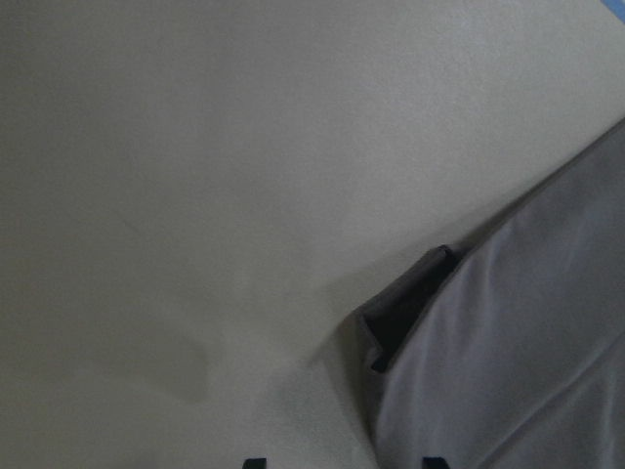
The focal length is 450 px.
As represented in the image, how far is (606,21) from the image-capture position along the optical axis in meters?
0.251

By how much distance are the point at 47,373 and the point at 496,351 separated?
0.200 metres

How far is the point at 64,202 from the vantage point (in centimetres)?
16.7

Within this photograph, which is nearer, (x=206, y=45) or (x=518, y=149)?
(x=206, y=45)

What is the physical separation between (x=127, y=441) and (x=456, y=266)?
0.531 feet

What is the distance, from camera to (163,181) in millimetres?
178

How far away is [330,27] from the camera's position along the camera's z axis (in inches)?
7.82

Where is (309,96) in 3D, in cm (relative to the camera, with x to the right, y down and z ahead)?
(-0.2, -6.1, 19.6)

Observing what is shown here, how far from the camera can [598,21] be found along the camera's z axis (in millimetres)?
249

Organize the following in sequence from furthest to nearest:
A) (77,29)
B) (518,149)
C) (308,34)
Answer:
(518,149)
(308,34)
(77,29)

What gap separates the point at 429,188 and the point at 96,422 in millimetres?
173

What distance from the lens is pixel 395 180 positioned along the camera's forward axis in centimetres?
21.1

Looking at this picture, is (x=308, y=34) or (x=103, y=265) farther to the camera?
(x=308, y=34)

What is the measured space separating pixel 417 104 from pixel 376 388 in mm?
133

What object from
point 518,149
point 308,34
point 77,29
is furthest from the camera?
point 518,149

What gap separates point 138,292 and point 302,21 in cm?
13.1

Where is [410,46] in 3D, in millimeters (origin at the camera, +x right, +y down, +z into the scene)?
(46, -89, 212)

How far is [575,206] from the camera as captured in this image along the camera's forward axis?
9.60 inches

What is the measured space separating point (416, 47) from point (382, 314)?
0.411 ft

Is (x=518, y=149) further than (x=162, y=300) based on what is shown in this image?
Yes

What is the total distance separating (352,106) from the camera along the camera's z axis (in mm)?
203

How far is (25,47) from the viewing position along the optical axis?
16.1cm

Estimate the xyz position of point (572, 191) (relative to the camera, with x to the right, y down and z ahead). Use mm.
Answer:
(139, -24, 243)
